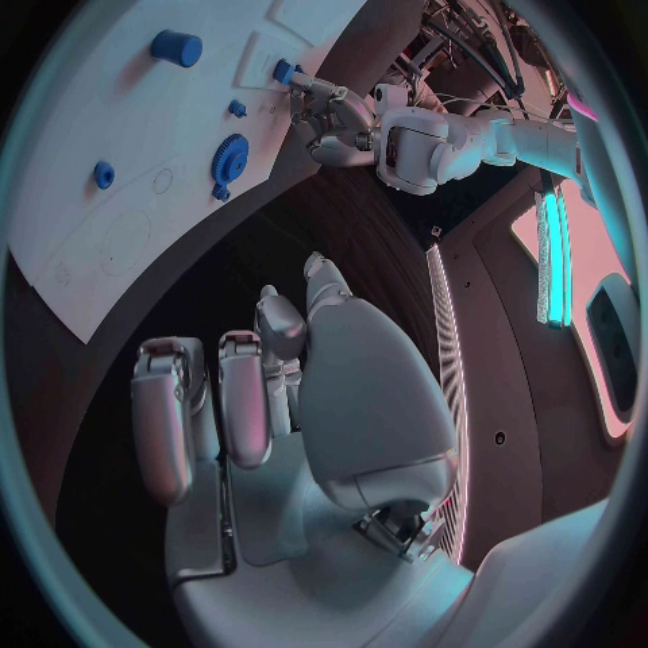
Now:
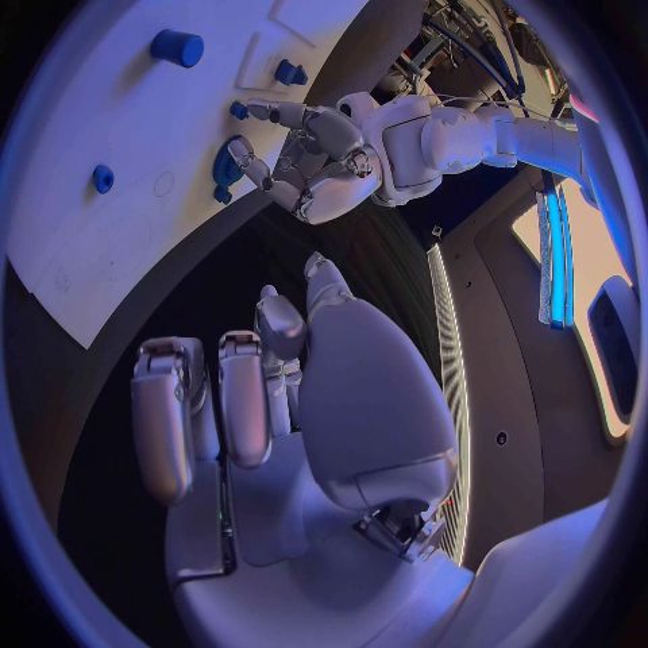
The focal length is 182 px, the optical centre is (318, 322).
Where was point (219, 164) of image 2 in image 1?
[217, 161]
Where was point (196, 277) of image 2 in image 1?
[194, 274]
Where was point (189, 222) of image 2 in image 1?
[188, 219]
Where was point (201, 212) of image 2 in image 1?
[200, 209]
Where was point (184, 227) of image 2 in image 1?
[183, 224]
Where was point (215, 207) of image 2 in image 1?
[214, 204]
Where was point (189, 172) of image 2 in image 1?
[188, 169]
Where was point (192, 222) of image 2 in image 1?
[191, 219]
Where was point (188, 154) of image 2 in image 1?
[187, 152]
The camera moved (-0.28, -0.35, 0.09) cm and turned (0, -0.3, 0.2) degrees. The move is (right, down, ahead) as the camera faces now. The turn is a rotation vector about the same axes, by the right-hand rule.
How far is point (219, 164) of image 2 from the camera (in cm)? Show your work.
Same point in image 1: (217, 161)
Lens distortion: too large to triangulate
Estimated depth ≈ 16.7 cm
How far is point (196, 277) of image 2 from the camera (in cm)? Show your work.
Same point in image 1: (194, 274)
Lens distortion: too large to triangulate
Estimated depth ≈ 29.9 cm
